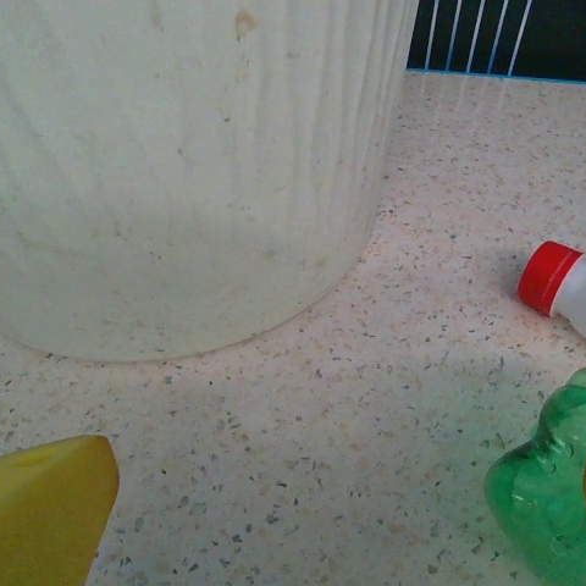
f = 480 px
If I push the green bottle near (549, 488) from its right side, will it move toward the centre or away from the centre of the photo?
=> toward the centre
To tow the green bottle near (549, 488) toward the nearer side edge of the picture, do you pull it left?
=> no
